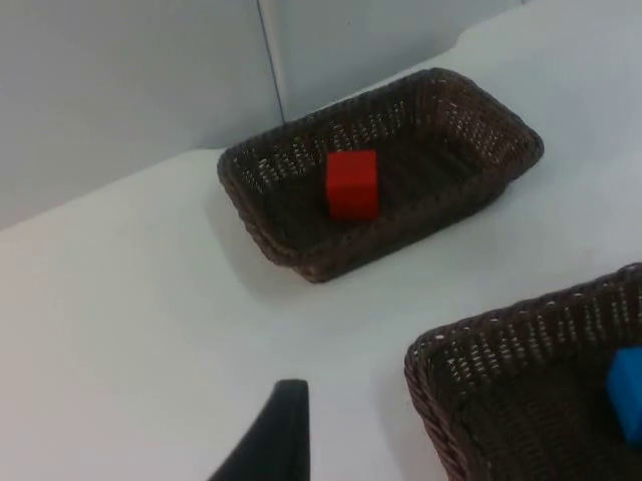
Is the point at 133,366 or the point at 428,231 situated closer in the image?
the point at 133,366

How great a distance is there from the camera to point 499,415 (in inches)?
18.83

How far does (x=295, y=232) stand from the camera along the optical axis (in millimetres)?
631

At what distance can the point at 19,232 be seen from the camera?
71.0 centimetres

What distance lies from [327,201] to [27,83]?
326 mm

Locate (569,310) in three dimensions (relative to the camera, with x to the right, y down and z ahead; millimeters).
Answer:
(193, 46, 488)

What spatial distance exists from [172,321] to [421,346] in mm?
256

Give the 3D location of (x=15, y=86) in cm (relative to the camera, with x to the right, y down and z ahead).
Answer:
(-31.0, -16.6, 62.3)

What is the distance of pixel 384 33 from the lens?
815 mm

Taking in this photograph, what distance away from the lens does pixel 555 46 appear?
821 millimetres

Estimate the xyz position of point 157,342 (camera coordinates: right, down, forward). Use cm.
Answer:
(-15.7, 8.5, 58.1)

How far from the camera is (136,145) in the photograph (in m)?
0.734

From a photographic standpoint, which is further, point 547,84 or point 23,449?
point 547,84

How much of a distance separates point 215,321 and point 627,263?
38.8 centimetres

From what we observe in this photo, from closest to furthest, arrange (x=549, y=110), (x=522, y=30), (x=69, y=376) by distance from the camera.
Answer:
(x=69, y=376)
(x=549, y=110)
(x=522, y=30)

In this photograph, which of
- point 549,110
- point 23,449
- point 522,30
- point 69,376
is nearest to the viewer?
point 23,449

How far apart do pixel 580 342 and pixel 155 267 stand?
41.4 cm

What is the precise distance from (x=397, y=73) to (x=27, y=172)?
481 millimetres

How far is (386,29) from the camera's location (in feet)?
2.665

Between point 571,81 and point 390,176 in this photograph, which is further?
point 571,81

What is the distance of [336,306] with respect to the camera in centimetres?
58.2

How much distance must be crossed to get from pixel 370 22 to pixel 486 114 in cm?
23.5

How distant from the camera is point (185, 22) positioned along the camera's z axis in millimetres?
669
